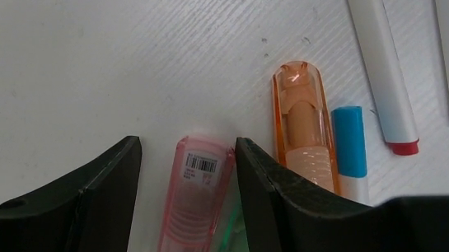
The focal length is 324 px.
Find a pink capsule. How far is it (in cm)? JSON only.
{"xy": [190, 223], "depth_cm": 15.0}
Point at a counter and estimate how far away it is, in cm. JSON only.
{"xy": [58, 5], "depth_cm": 15.3}
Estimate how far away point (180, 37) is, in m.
0.150
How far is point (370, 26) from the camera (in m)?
0.138
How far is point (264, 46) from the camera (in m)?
0.147
